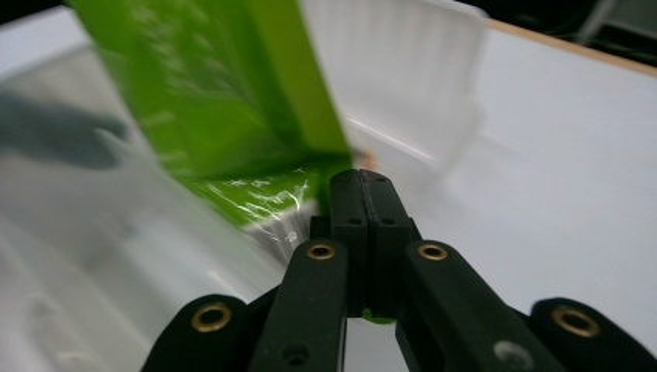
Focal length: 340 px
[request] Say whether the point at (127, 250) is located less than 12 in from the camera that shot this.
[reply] yes
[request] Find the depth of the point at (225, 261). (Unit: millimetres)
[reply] roughly 177 mm
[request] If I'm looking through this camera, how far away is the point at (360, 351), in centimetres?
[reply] roughly 15.0 cm
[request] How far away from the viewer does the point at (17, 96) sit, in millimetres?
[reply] roughly 124 mm
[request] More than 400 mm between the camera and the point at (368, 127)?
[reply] no
